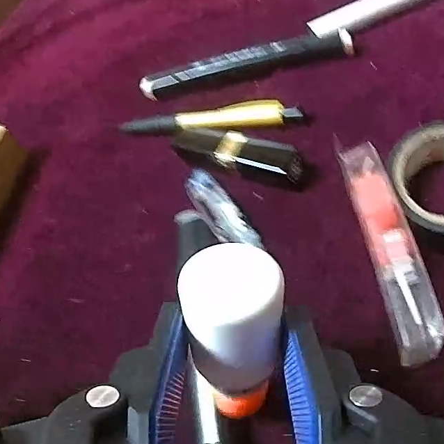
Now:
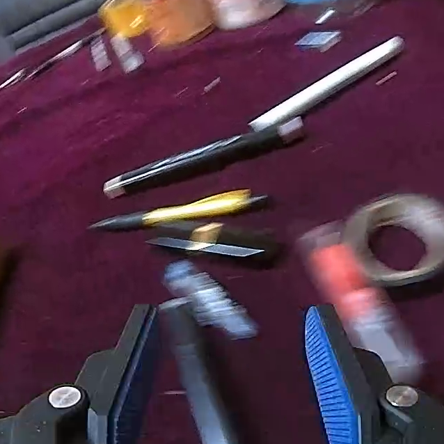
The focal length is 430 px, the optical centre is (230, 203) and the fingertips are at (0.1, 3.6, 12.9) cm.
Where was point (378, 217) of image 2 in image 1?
[430, 150]
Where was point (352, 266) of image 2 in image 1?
[389, 203]
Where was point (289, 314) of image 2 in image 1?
[311, 244]
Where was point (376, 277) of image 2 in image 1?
[417, 218]
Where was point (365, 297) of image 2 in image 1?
[397, 240]
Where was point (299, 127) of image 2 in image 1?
[353, 42]
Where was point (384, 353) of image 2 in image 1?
[407, 316]
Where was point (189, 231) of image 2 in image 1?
[217, 141]
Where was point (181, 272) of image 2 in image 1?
[201, 184]
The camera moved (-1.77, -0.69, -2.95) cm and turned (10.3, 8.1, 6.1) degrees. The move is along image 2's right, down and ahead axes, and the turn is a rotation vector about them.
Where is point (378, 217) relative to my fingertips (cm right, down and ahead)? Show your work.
Match in image 1: (430, 150)
Lens distortion: too large to triangulate
Depth ≈ 22.5 cm
Right of the camera ≈ 8.1 cm
Down from the camera ≈ 0.7 cm
From the fingertips = (right, down, depth) - fingertips = (8.1, 0.7, 22.5) - (0.1, 3.6, 12.9) = (8.0, -2.9, 9.6) cm
If I closed now, would that point be between the fingertips? no
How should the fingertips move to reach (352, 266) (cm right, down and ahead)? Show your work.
Match in image 1: (389, 203)
Lens distortion: small
With the camera's turn undone = (389, 203) rotated by (-10.3, -8.1, -6.1) degrees = (328, 266)
Shift in x = 328 - 352 = -24 px
Pixels from centre = 328 - 230 = 98 px
Depth = (focal length * move right - pixels from centre * move ahead) / shift = (430 * (-1.77) - 98 * (-2.95)) / (-24) = (-761.1 - (-289.1)) / (-24) = -472 / (-24) = 19.7 cm
Right of the camera ≈ 5.8 cm
Down from the camera ≈ 3.0 cm
From the fingertips = (right, down, depth) - fingertips = (5.8, 3.0, 19.7) - (0.1, 3.6, 12.9) = (5.7, -0.6, 6.8) cm
If I closed now, would that point be between the fingertips? no
